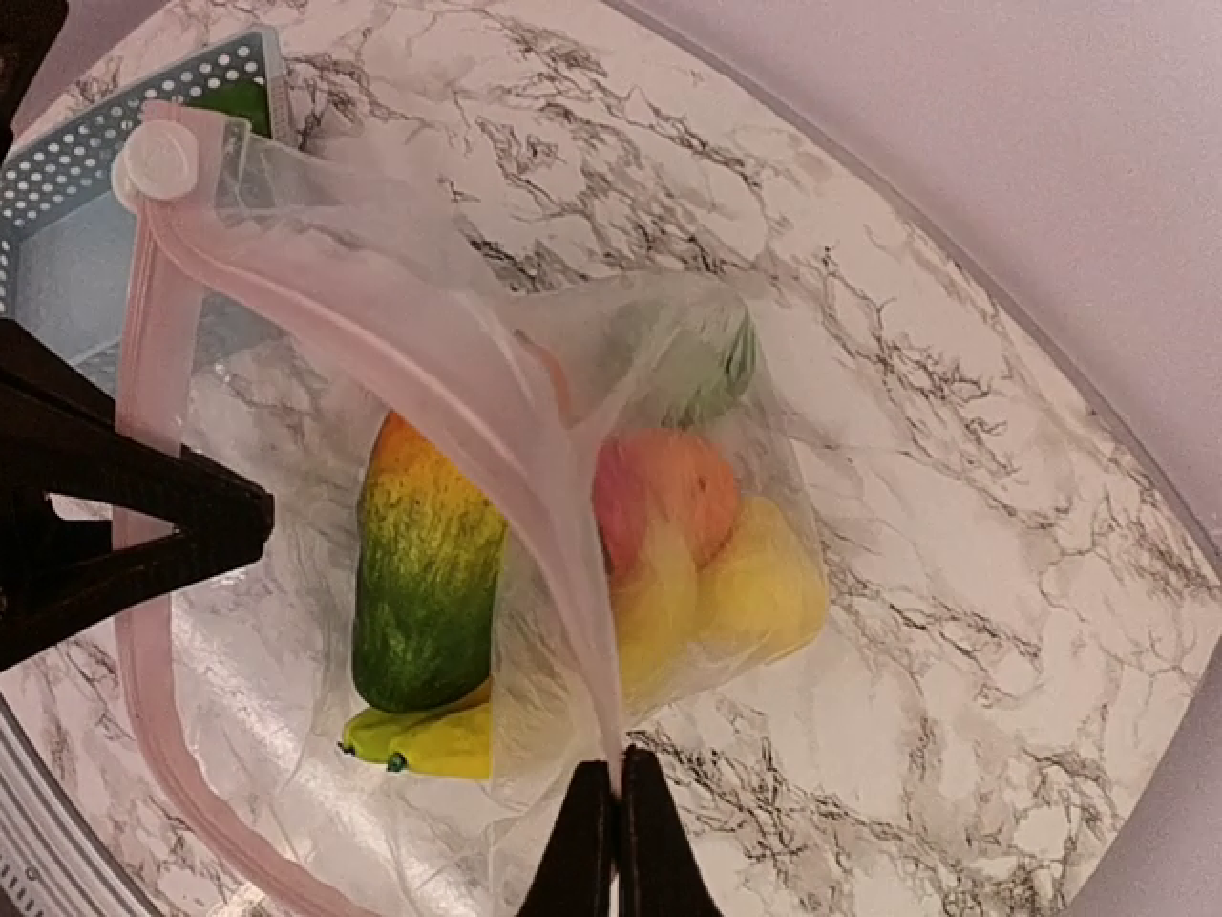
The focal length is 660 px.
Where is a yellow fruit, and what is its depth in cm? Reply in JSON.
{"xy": [760, 587], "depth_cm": 30.8}
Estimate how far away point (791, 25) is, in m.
0.39
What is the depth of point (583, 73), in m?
0.43
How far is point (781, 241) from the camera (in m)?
0.40
